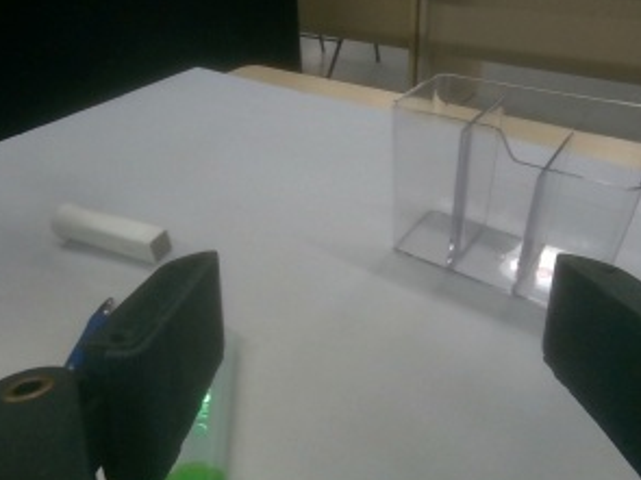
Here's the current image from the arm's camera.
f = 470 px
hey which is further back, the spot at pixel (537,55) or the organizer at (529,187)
The spot at pixel (537,55).
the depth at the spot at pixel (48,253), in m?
Approx. 0.347 meters.
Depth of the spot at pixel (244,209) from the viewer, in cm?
Approx. 37.3 centimeters.
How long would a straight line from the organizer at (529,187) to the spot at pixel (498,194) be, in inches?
Approx. 0.7 inches.
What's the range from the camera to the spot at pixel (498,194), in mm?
Approx. 242 millimeters.
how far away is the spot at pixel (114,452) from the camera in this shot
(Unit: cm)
Approx. 6.7 centimeters.
